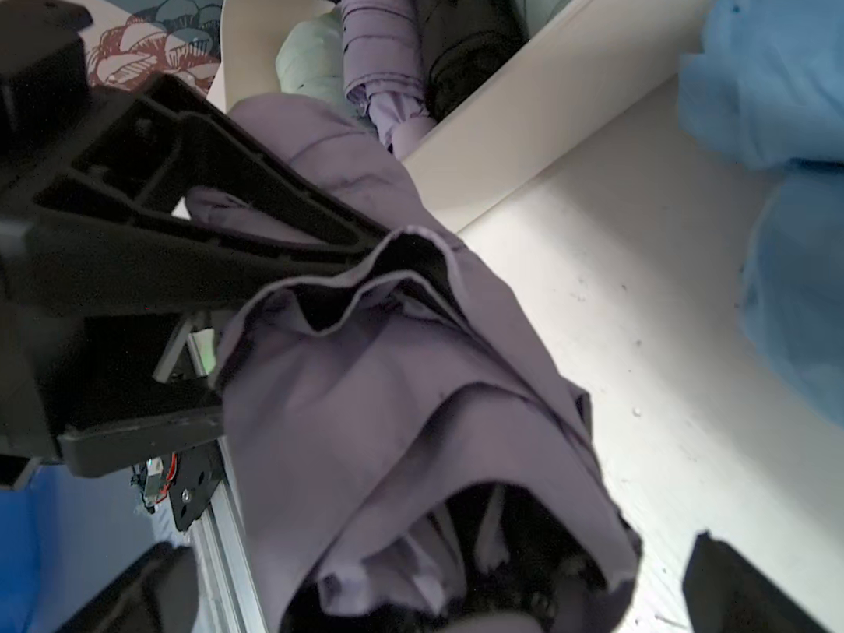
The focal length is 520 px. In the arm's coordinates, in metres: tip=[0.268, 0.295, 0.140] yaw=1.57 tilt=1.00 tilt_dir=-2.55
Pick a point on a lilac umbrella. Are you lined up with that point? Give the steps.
Lilac umbrella: at (395, 388)
Spot straight below the gripper: (437, 566)
Offset right in the picture ≈ 0.005 m (as if seen from straight overhead; perspective puts the point's pixel left of the landing spot)
Offset up in the picture ≈ 0.028 m
Picture right, in the arm's axes = (cos(yaw), sin(yaw)) = (cos(1.57), sin(1.57)) = (0.001, 1.000)
Picture up, in the arm's axes = (-sin(yaw), cos(yaw)) = (-1.000, 0.001)
Move = offset right * picture right + offset up * picture up = 0.005 * (0.001, 1.000) + 0.028 * (-1.000, 0.001) = (-0.028, 0.005) m
Target = tip + move = (0.268, 0.295) + (-0.028, 0.005) = (0.240, 0.300) m
Length of the move = sqrt((-0.028)^2 + 0.005^2) = 0.028 m
Lined up (within 0.02 m)? 0.028 >= 0.02, so no
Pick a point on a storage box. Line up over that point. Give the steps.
Storage box: at (574, 73)
Spot straight below the gripper: (437, 566)
Offset right in the picture ≈ 0.001 m
Offset up in the picture ≈ 0.140 m
Picture right, in the arm's axes = (cos(yaw), sin(yaw)) = (cos(1.57), sin(1.57)) = (0.001, 1.000)
Picture up, in the arm's axes = (-sin(yaw), cos(yaw)) = (-1.000, 0.001)
Move = offset right * picture right + offset up * picture up = 0.001 * (0.001, 1.000) + 0.140 * (-1.000, 0.001) = (-0.140, 0.001) m
Target = tip + move = (0.268, 0.295) + (-0.140, 0.001) = (0.128, 0.296) m
Length of the move = sqrt((-0.140)^2 + 0.001^2) = 0.140 m
Lined up before the move (within 0.02 m)? 0.140 >= 0.02, so no
